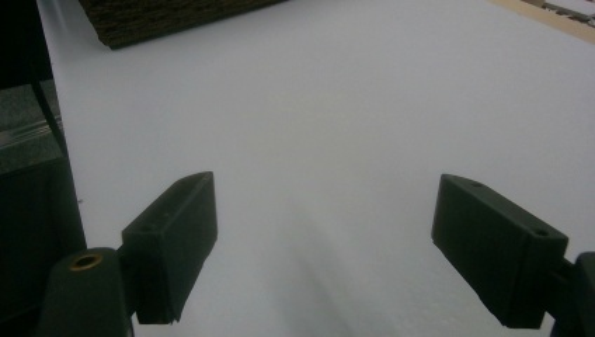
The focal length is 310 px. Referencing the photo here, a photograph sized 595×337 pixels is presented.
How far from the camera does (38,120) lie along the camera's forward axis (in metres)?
1.258

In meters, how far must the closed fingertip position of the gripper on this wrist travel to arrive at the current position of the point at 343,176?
0.103

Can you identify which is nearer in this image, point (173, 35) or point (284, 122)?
point (284, 122)

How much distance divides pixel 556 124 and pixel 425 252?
170 millimetres

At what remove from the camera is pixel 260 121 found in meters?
0.250

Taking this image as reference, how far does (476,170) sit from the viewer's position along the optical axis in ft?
0.702

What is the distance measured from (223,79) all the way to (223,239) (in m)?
0.165

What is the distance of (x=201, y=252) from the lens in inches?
3.37

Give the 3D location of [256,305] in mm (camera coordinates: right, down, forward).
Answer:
(-21, 72, 161)

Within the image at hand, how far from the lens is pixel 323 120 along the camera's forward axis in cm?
25.0

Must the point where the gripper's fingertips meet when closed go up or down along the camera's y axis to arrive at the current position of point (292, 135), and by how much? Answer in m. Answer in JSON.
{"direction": "up", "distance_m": 0.035}

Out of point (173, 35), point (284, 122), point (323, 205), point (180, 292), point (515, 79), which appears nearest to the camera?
point (180, 292)

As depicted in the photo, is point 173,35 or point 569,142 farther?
point 173,35

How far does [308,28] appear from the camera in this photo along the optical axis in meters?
0.346

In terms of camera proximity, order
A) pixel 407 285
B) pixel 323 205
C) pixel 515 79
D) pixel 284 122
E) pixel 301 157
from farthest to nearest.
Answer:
1. pixel 515 79
2. pixel 284 122
3. pixel 301 157
4. pixel 323 205
5. pixel 407 285

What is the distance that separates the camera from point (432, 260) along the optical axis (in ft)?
0.568

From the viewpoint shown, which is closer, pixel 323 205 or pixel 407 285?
pixel 407 285

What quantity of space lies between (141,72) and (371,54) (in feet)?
0.757

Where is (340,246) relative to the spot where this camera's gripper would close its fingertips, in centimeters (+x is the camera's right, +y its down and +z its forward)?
(1.7, 3.7, 6.8)

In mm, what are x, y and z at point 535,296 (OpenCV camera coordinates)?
(55, 29, 70)

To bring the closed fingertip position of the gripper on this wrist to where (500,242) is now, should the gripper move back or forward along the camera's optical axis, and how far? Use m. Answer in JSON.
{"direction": "back", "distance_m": 0.038}

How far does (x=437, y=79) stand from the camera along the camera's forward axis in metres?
0.282

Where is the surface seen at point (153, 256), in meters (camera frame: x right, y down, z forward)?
(-0.031, 0.019, 0.065)

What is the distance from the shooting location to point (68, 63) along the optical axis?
1.014 ft

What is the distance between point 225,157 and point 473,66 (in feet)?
0.830

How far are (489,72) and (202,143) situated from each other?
272 mm

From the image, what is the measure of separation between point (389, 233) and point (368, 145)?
0.074 metres
